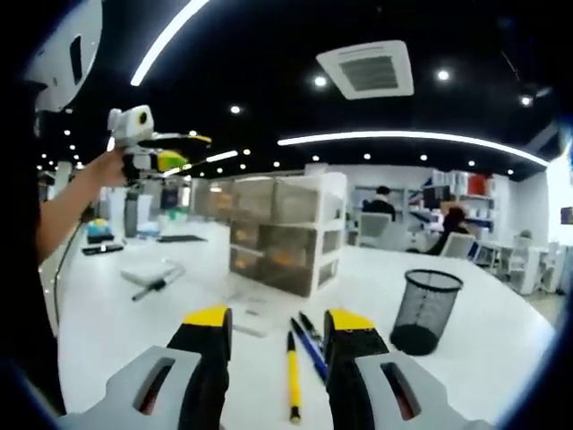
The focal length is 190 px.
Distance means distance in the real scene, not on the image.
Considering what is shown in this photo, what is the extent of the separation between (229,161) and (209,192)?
596.4 centimetres

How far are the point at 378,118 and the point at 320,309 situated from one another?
3664 millimetres

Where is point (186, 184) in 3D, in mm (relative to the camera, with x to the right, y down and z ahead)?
(-3366, -1346, 6088)

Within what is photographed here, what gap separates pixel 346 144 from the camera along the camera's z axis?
14.657ft

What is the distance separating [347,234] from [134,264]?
280.4cm

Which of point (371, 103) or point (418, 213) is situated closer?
point (371, 103)

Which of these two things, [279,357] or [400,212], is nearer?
[279,357]

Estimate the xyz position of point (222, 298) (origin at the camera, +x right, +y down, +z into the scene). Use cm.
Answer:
(-10.6, 13.9, 31.3)

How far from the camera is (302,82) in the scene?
2.175 meters

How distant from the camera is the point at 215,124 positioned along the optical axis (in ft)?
11.750

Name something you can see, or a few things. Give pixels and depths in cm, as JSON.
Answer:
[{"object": "dark marker", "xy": [152, 287], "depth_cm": 29.0}, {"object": "flat white sheet", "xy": [245, 315], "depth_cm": 24.9}, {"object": "yellow pen", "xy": [292, 376], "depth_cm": 13.9}]

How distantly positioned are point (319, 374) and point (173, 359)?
168 mm

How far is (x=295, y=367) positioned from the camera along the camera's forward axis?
0.153 meters

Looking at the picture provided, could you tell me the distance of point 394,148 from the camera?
4.069 meters

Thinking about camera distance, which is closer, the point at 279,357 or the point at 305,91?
the point at 279,357

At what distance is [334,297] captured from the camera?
351mm

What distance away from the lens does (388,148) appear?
163.50 inches

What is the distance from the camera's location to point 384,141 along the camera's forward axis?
152.35 inches
